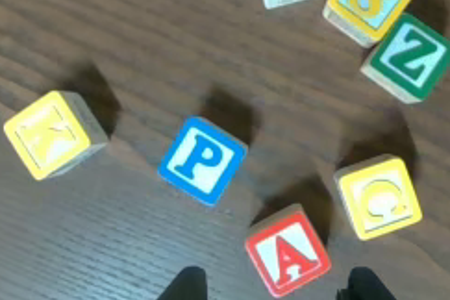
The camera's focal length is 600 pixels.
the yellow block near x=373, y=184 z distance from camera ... 26.6 cm.
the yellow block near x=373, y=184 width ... 3.1 cm.
